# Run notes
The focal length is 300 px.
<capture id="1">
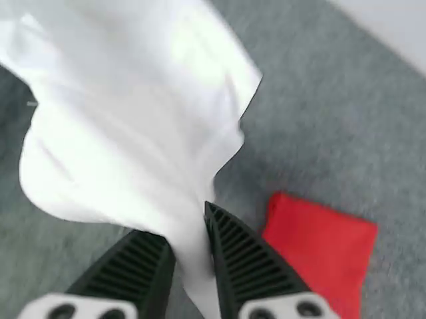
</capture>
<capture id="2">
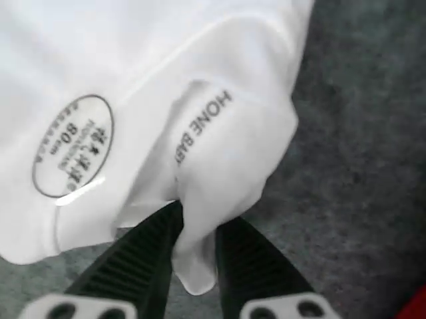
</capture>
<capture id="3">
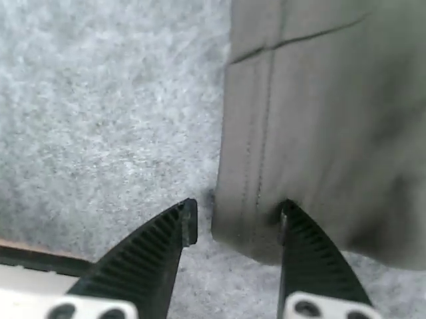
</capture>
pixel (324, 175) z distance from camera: 12.3 cm.
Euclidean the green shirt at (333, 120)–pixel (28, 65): 11.5 cm.
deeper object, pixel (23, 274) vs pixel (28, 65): Pixel (23, 274).
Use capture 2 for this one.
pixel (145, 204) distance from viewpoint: 11.8 cm.
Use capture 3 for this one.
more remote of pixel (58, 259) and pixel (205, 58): Pixel (58, 259).
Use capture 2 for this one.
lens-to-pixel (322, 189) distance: 11.6 cm.
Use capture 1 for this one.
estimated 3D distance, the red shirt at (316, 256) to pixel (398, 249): 14.1 cm.
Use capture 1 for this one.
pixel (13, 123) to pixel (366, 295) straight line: 43.5 cm.
